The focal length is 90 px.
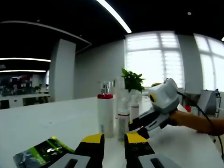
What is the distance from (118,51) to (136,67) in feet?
2.730

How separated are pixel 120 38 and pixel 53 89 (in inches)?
105.54

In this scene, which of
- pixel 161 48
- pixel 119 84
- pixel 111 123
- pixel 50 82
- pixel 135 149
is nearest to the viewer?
pixel 135 149

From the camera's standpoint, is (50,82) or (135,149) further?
(50,82)

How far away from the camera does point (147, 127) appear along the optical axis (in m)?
0.169

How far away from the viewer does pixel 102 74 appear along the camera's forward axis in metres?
2.909

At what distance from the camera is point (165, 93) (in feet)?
0.581

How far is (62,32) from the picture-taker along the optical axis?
2031 millimetres

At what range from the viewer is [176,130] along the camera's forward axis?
215 mm

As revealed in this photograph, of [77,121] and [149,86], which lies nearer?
[77,121]

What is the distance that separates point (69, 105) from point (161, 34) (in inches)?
112.78

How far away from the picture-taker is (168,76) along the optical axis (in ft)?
6.351

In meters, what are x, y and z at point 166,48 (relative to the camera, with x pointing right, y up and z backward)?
(1.516, 1.063, -1.964)

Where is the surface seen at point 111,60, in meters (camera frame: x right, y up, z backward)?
(-0.033, 0.792, -2.793)

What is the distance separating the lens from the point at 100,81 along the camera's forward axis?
293.8cm

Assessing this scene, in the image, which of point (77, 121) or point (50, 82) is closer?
point (77, 121)

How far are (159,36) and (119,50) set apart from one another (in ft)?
4.506

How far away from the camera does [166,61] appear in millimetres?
1968

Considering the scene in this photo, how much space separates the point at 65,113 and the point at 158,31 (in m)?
2.995

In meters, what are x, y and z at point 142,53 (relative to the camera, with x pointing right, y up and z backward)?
(0.866, 0.906, -2.321)

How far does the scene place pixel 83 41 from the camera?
291.3cm

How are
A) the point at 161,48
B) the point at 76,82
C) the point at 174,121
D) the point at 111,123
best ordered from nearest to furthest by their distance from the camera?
1. the point at 174,121
2. the point at 111,123
3. the point at 161,48
4. the point at 76,82

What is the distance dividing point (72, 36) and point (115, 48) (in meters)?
1.562
